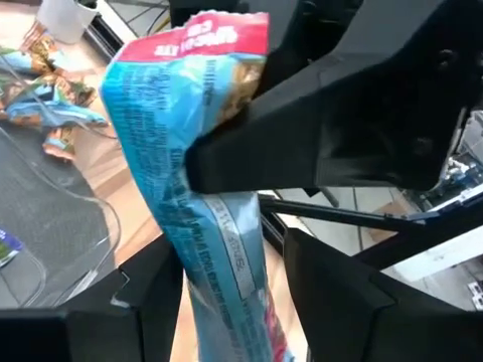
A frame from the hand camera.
**How far is the granola bar at (x=157, y=121) from the end effector fingertips in meters?**
About 0.057 m from the granola bar at (x=157, y=121).

